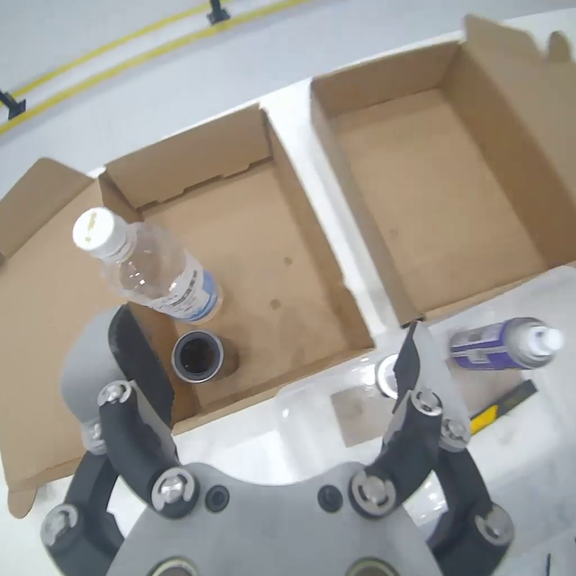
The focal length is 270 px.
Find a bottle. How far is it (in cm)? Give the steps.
Pixel: (147, 264)
Edge pixels: (120, 293), (173, 239)
Size in pixels = sqrt((173 - 120)^2 + (293 - 239)^2) = 76 px
True size: about 5.9 cm
Distance = focal length * true size / size in pixels = 270 * 5.9 / 76 = 21.0 cm
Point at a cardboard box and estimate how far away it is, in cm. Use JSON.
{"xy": [482, 163], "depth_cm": 34.3}
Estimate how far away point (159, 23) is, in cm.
159.6
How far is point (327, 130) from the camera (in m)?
0.31
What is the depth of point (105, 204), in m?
0.31
